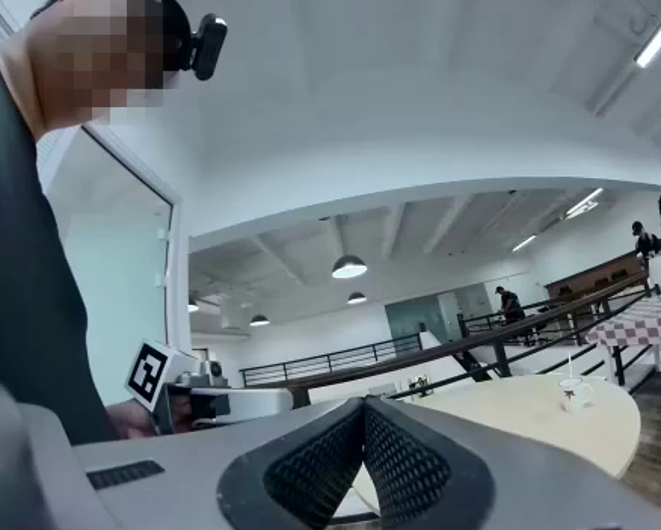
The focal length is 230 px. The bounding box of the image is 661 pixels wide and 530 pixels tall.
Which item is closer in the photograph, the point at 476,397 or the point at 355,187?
the point at 476,397

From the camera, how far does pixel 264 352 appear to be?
721.1 cm

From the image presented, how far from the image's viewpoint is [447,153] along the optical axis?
1.781 meters

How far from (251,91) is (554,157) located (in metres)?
3.229

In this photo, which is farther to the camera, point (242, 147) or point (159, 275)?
point (242, 147)

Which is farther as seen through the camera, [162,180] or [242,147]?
[242,147]

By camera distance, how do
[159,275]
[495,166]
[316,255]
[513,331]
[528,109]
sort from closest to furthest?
[513,331]
[159,275]
[495,166]
[528,109]
[316,255]

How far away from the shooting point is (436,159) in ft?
5.789

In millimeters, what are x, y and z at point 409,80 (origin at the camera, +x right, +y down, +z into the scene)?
(794, -2058, 2059)

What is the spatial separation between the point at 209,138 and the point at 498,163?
2.878 meters

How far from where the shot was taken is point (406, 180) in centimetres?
171.4

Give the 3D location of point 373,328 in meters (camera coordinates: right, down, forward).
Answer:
(1.364, 2.050, 7.027)

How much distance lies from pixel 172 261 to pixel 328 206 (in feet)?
3.993

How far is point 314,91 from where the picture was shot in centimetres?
215.5

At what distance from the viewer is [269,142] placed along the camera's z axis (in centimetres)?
208.1

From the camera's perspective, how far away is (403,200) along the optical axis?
1.812 meters

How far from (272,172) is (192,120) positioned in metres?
1.003

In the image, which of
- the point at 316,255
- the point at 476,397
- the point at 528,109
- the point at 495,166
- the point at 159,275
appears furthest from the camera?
the point at 316,255

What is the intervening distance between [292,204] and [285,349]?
6.324 m

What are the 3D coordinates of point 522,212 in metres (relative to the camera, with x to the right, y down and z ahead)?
(5.300, -1.617, 4.974)

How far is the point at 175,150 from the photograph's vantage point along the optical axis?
166.2 centimetres

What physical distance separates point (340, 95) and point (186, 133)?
4.998 ft

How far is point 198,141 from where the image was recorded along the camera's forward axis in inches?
77.88
